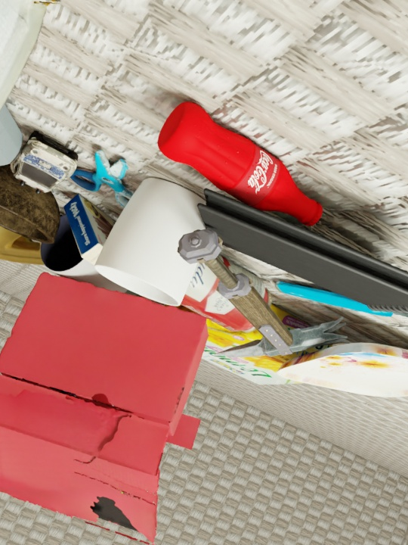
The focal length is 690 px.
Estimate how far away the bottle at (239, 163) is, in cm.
44.3
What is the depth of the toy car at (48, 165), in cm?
63.3
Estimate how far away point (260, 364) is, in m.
0.865
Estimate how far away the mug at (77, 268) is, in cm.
86.0
